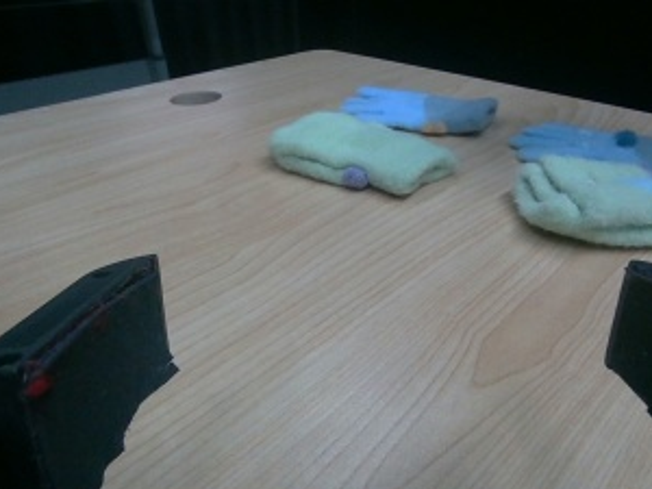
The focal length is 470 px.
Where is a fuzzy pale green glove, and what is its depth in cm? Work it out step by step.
Location: (348, 153)
Edges: (276, 130), (440, 179)
Size in pixels = sqrt((440 - 276)^2 + (179 - 130)^2) = 171 px
Physical size ≈ 11.2 cm
Distance from the camera = focal length * physical size / size in pixels = 470 * 11.2 / 171 = 30.8 cm
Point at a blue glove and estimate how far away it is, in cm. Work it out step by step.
Location: (411, 111)
Edges: (342, 104), (491, 119)
Size in pixels = sqrt((491 - 342)^2 + (119 - 104)^2) = 150 px
Physical size ≈ 12.9 cm
Distance from the camera = focal length * physical size / size in pixels = 470 * 12.9 / 150 = 40.4 cm
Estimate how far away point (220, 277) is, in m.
0.219
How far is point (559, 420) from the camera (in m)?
0.153
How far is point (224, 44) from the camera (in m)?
1.491
